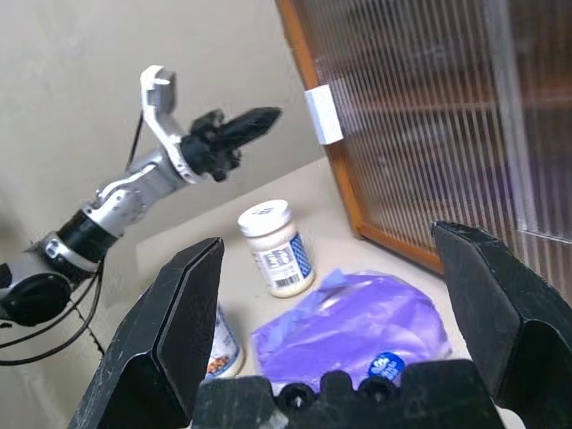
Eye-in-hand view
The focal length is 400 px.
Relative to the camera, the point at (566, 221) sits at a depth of 0.24 m.
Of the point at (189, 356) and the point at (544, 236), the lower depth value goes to the point at (189, 356).
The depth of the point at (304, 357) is 0.25 m.
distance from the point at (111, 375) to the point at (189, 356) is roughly 0.02 m
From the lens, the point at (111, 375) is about 0.06 m away.
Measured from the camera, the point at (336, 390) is 0.06 m away.
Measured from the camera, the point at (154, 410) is 0.07 m away.
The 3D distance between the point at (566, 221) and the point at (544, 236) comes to 0.02 m.
